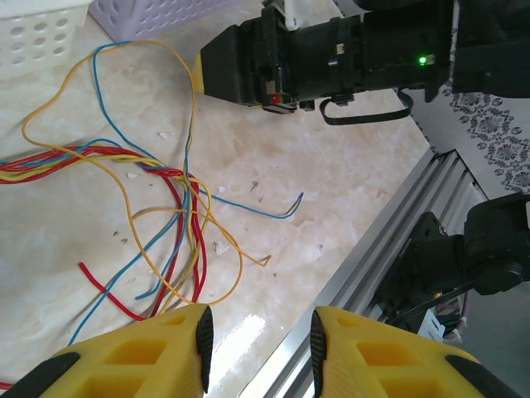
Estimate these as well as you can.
Depth aside, aligning with the lilac basket seen at (127, 20) needs a move of 11.4 cm left and 9.0 cm up.
To bring the fingertips to the white perforated plastic basket seen at (37, 28), the gripper must move 14.5 cm left, 8.1 cm up and 16.5 cm forward.
The forward offset of the lilac basket seen at (127, 20) from the gripper's fingertips along the tool axis is 24.2 cm.
